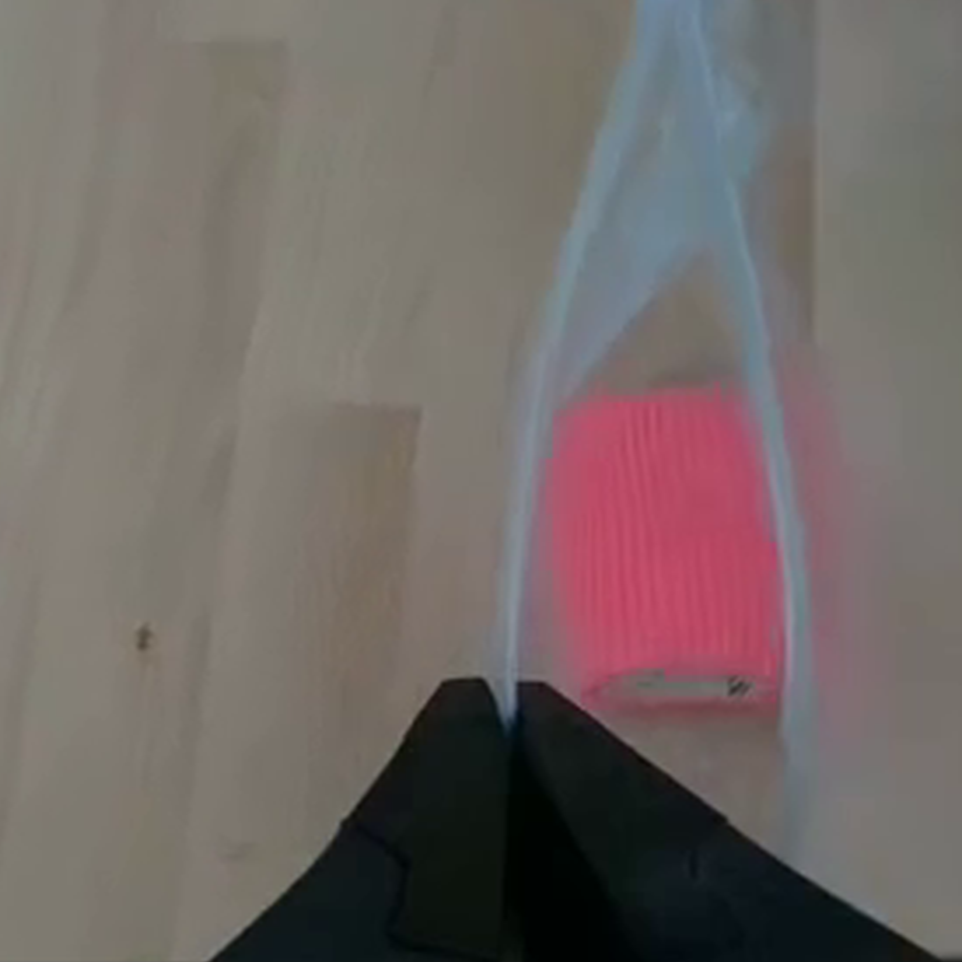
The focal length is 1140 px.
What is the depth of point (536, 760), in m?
0.086
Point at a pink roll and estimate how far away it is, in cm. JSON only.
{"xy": [669, 547], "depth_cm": 23.9}
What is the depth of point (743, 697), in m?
0.235
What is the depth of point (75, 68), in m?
0.303
